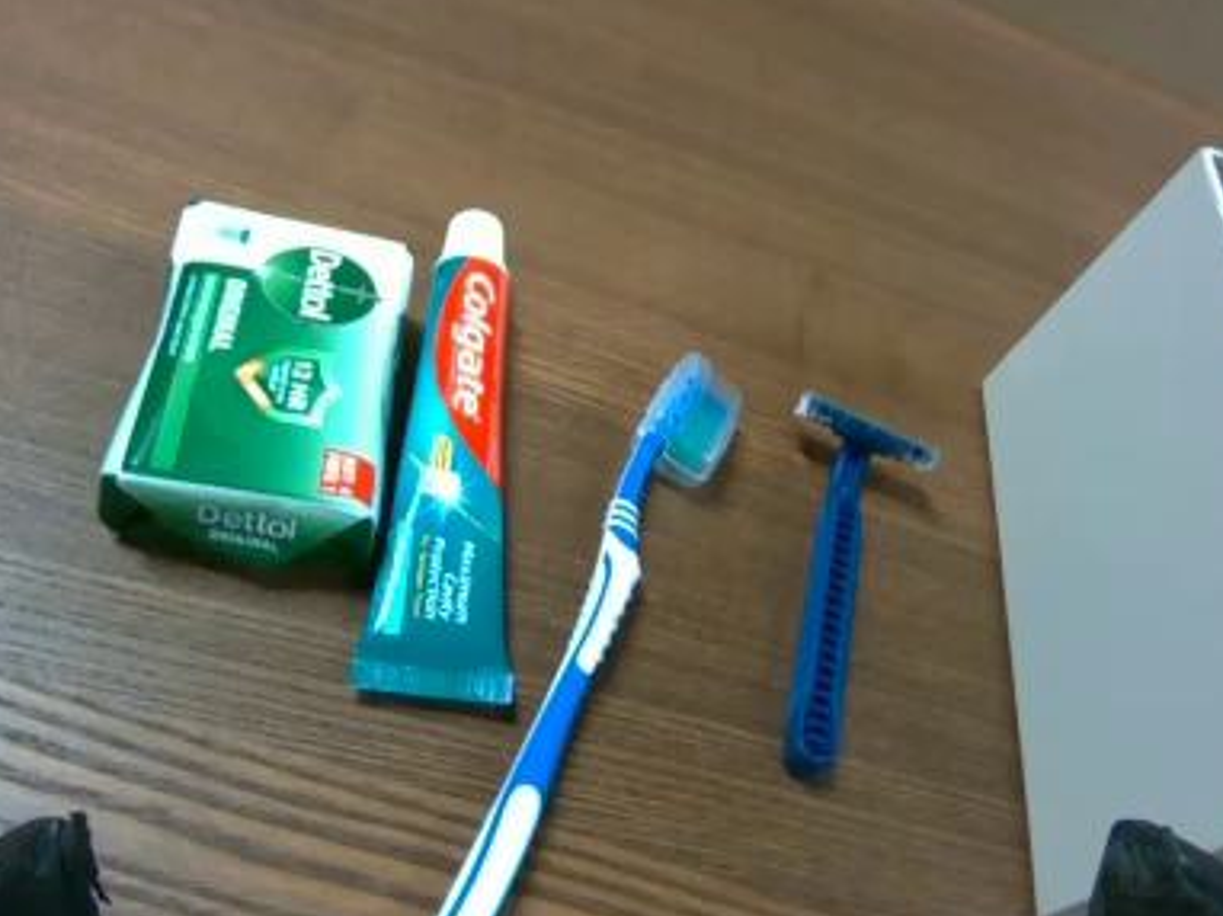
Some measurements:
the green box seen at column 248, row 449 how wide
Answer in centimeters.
~5.1 centimeters

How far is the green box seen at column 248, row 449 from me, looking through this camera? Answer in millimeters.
~216 millimeters

